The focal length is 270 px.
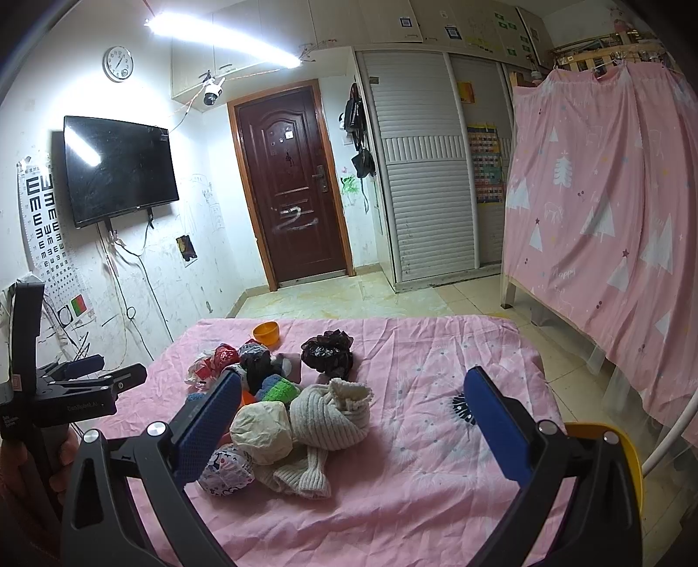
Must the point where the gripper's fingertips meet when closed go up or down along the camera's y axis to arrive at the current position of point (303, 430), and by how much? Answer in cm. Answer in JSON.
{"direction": "down", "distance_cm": 6.4}

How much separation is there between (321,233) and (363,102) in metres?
1.335

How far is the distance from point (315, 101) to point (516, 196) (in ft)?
6.354

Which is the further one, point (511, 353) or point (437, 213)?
point (437, 213)

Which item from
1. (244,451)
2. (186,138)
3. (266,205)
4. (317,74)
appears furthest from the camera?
(266,205)

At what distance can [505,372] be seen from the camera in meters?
0.244

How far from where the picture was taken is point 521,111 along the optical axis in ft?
3.541

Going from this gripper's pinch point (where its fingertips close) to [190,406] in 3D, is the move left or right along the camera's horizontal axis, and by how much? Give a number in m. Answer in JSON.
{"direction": "left", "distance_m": 0.058}

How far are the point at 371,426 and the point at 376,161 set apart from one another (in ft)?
6.174

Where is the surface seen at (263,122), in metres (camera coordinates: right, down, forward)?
(-0.833, -1.677, 2.065)

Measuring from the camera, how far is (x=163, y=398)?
0.945 feet

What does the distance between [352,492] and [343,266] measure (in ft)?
8.571

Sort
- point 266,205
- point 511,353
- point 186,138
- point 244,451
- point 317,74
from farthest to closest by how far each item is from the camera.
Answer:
point 266,205 > point 317,74 > point 186,138 > point 511,353 > point 244,451

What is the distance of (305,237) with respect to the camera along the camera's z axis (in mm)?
2587

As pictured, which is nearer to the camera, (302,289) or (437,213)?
(437,213)

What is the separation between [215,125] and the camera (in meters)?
1.959

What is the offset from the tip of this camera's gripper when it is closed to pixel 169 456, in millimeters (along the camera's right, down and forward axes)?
(-55, 11, -73)

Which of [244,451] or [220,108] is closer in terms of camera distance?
[244,451]

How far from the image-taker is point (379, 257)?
259.6 cm

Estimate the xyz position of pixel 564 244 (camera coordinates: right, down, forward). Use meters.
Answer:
(1.074, -0.268, 1.009)

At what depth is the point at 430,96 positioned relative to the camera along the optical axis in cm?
154.6

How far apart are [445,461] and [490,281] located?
222.1 cm

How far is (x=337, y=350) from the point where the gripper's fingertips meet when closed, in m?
0.170

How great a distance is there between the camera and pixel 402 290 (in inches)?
86.78

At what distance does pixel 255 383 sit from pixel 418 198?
6.333 ft

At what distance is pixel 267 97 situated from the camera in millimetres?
1944

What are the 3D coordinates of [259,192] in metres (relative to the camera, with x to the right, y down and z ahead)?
(-0.885, -1.022, 2.360)
